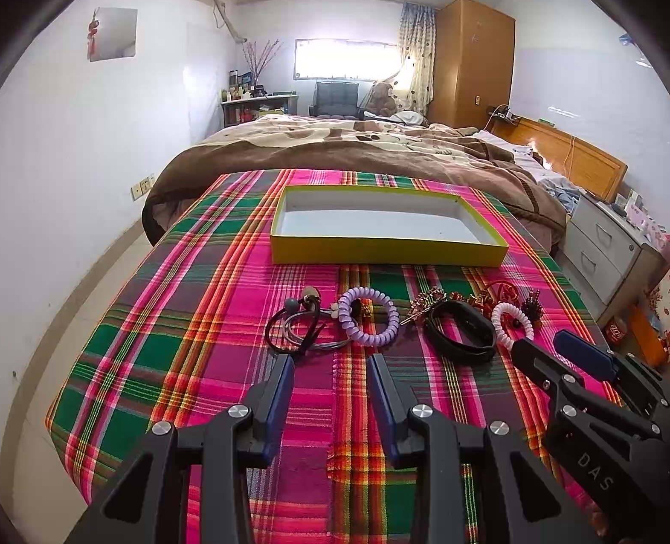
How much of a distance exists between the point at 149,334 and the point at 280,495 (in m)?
0.17

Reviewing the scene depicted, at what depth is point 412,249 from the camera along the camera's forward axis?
26.5 cm

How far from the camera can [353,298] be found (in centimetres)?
20.6

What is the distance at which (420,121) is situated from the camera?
235.4cm

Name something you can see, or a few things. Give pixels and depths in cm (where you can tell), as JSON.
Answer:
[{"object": "purple coil bracelet", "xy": [369, 316]}, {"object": "white coil bracelet", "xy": [508, 321]}, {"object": "plaid cloth", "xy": [199, 336], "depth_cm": 19.1}, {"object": "brown blanket", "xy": [357, 152], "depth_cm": 88.2}, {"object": "yellow tray", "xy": [387, 250], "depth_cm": 26.5}, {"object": "black band", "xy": [461, 331]}]

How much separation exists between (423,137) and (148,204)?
138.8 cm

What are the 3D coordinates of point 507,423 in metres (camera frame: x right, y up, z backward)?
(0.128, -0.108, -0.137)

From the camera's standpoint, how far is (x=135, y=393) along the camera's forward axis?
5.46 inches

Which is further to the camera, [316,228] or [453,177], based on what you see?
[453,177]

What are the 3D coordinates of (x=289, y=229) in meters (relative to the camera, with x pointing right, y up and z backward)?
(-0.057, 0.055, -0.326)

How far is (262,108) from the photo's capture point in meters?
2.32

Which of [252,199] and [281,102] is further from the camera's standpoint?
[281,102]

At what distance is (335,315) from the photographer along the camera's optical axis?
8.02 inches

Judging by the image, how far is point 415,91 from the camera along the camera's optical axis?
230.5cm

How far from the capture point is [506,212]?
1.472ft

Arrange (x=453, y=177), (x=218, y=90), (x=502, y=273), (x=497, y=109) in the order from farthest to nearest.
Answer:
(x=218, y=90) → (x=497, y=109) → (x=453, y=177) → (x=502, y=273)

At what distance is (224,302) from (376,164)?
0.76 m

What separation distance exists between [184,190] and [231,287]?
0.73m
